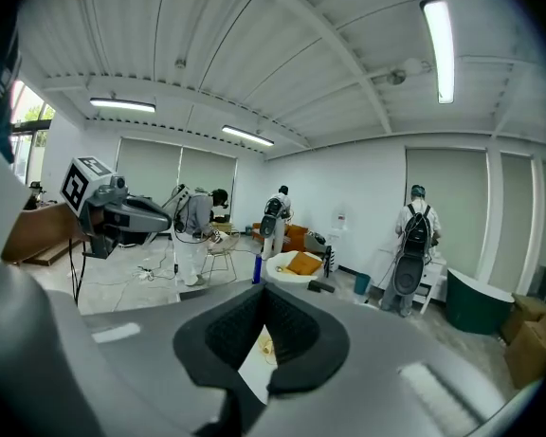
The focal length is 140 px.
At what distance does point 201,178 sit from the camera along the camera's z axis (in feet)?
13.229

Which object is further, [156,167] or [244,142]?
[244,142]

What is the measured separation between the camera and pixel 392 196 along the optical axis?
224.7 centimetres

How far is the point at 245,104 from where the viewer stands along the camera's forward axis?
2.112 meters

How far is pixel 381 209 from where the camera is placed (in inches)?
94.70

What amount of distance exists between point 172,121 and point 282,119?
2683 millimetres

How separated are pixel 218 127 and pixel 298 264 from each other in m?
3.624

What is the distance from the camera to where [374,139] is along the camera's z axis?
239.0 cm

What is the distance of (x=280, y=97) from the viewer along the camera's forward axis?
1880 millimetres

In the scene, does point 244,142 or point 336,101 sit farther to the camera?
point 244,142

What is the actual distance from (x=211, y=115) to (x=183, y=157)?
1805 mm

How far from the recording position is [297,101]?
196.0 centimetres

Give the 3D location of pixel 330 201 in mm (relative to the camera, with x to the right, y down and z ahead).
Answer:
(1342, -392, 3241)

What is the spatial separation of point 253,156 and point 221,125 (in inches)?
76.00

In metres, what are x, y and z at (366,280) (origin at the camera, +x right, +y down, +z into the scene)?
(1.495, 0.985, 2.003)

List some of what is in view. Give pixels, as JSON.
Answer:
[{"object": "yellow towel", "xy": [267, 350]}]

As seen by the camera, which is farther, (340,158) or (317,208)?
(317,208)

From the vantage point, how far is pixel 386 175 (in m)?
2.312
